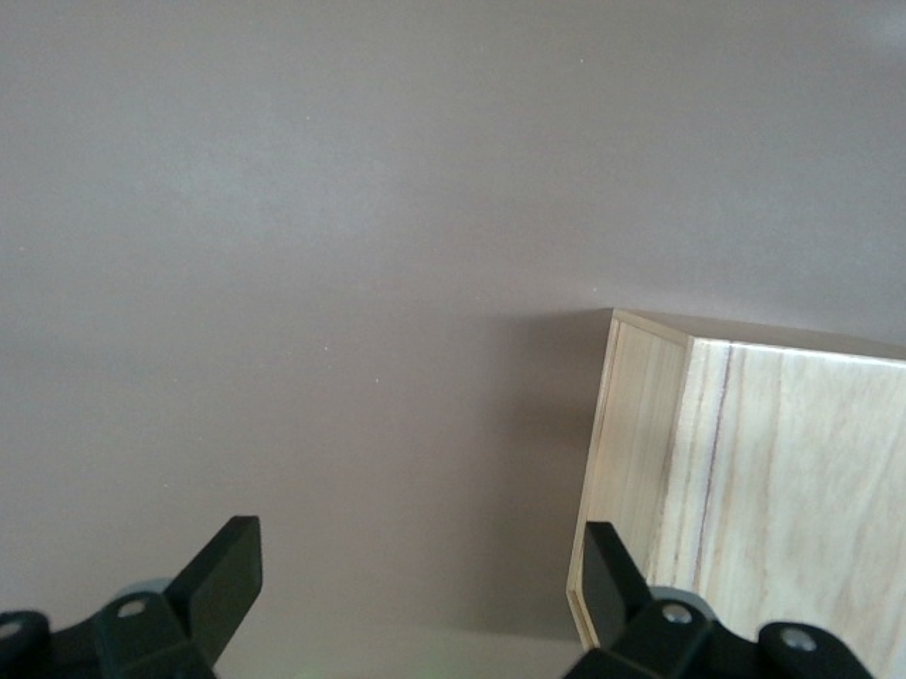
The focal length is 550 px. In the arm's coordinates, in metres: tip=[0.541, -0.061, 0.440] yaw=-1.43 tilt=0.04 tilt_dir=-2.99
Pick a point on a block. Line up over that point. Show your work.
Block: pixel (746, 467)
Going straight down, the gripper lands at: (448, 350)
Offset right in the image: about 0.225 m
Offset up in the image: about -0.063 m
Image right, in the arm's axes = (cos(yaw), sin(yaw)) = (cos(-1.43), sin(-1.43)) = (0.140, -0.990)
Image up, in the arm's axes = (-sin(yaw), cos(yaw)) = (0.990, 0.140)
Move = offset right * image right + offset up * image up = 0.225 * (0.140, -0.990) + (-0.063) * (0.990, 0.140) = (-0.031, -0.232) m
Target = tip + move = (0.541, -0.061) + (-0.031, -0.232) = (0.510, -0.293) m
Length of the move = sqrt((-0.031)^2 + (-0.232)^2) = 0.234 m
Lined up before the move (within 0.02 m)? 0.234 >= 0.02, so no
